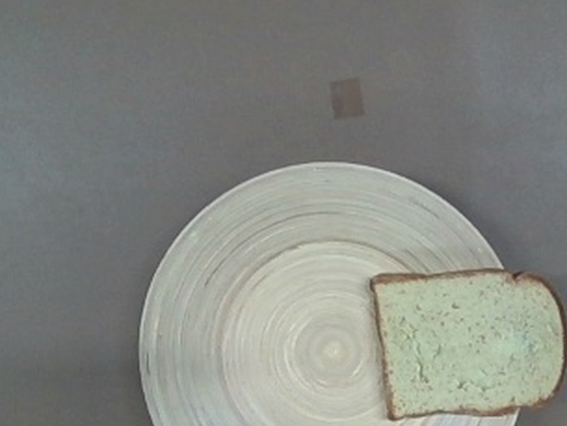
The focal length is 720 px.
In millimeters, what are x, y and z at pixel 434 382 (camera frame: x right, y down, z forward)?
(115, 129, 534)

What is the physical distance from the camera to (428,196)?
542 millimetres

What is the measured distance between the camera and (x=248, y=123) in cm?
60.1

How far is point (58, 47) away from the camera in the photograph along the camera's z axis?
2.041 ft

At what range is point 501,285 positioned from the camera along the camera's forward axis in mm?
511

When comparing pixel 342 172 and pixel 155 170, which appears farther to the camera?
pixel 155 170

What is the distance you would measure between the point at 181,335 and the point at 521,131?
12.41 inches

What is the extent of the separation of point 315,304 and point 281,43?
208 millimetres

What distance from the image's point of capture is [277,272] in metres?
0.58

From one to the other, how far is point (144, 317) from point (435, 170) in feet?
0.85

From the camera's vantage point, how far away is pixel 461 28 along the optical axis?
57.5 cm

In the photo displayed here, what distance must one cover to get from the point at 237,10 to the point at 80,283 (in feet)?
0.84

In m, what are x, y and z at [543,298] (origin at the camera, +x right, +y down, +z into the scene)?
(0.186, 0.060, 0.497)

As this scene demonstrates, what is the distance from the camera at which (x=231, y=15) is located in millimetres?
602

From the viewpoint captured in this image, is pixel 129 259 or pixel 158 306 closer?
pixel 158 306

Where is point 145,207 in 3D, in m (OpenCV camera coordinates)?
(-0.111, -0.003, 0.613)

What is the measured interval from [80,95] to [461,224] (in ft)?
1.06

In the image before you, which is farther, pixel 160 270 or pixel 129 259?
pixel 129 259

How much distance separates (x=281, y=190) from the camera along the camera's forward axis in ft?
1.85

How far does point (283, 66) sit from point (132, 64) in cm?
12.1

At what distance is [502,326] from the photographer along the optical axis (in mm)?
511
